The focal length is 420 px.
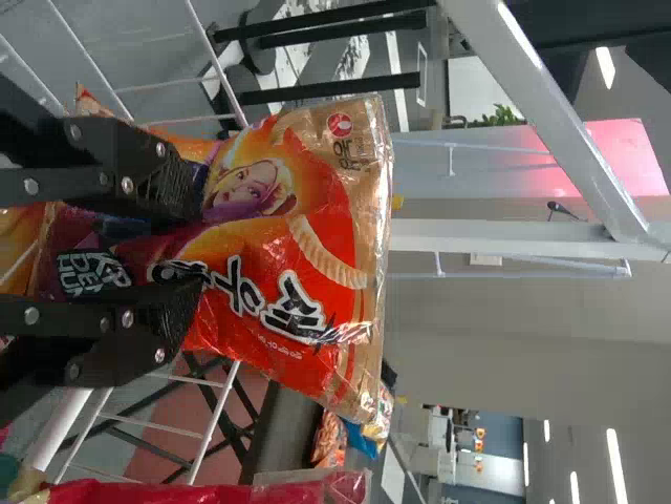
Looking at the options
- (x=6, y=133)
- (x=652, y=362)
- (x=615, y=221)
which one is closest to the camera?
(x=6, y=133)

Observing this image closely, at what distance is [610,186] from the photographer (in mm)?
201

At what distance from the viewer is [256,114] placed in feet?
7.30

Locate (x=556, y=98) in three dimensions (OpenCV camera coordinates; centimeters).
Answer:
(9.2, -6.5, 17.5)

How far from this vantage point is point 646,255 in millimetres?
227

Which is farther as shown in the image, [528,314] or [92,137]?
[528,314]

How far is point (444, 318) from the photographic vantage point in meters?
1.55

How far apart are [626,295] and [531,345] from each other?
1.172ft

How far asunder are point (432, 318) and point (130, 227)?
1492 mm

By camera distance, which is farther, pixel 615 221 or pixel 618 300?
pixel 618 300

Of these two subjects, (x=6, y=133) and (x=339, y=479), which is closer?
(x=6, y=133)

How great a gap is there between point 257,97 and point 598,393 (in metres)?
1.98

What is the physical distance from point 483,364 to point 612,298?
20.41 inches

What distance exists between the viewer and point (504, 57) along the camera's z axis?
0.17 metres

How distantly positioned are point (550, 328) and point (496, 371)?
0.33 meters

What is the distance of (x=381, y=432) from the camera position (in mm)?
1292

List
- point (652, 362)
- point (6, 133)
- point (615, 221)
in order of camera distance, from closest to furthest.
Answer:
point (6, 133) < point (615, 221) < point (652, 362)

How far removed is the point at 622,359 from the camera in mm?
1387

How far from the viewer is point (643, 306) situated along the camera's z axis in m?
1.36

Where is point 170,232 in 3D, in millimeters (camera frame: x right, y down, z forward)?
(-63, -6, 154)

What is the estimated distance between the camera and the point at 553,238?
231 millimetres

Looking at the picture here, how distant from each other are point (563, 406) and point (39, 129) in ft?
6.58

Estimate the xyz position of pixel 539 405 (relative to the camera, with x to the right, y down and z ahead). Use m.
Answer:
(0.846, 0.665, 1.741)
